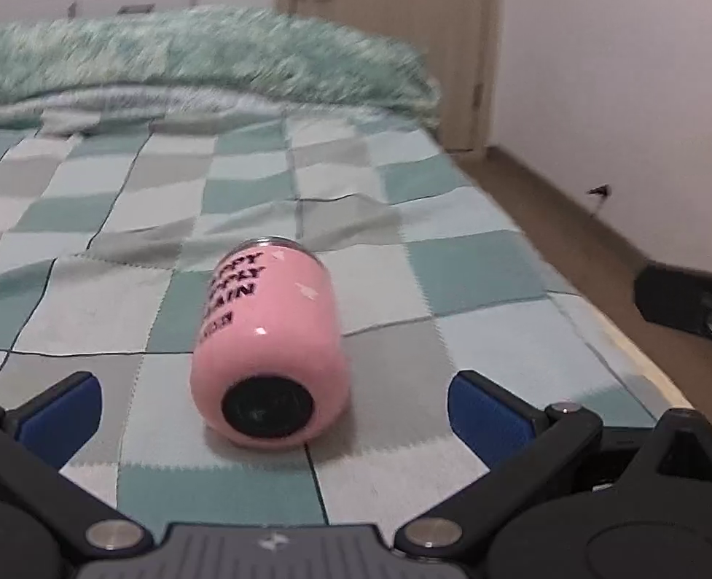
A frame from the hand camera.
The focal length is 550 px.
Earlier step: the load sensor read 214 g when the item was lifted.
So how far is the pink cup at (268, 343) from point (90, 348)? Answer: ~152 millimetres
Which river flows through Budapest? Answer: The Danube
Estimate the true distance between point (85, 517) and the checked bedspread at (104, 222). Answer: ~477 millimetres
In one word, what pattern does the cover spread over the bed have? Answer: Checked
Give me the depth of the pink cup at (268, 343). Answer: ~246 millimetres
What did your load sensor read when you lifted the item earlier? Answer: The load sensor read 214 g.
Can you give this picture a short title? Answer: Pink Container on a Bed
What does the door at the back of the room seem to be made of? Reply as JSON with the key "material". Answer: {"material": "wood"}
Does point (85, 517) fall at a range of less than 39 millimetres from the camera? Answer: no
